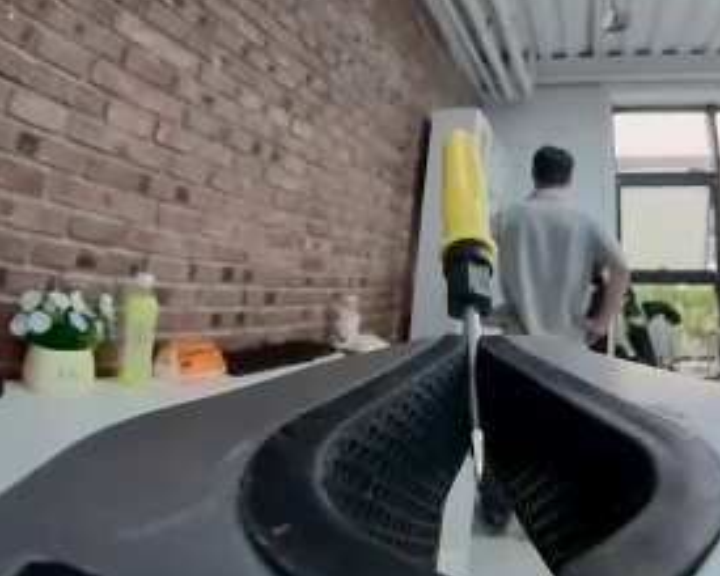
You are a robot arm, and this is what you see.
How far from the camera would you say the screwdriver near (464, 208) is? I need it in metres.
0.13m from the camera.
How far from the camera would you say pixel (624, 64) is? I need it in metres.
2.31m from the camera.
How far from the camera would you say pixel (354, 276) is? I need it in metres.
1.66m from the camera.
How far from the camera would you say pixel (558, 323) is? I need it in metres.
1.38m from the camera.
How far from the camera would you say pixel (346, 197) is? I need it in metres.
1.53m from the camera.
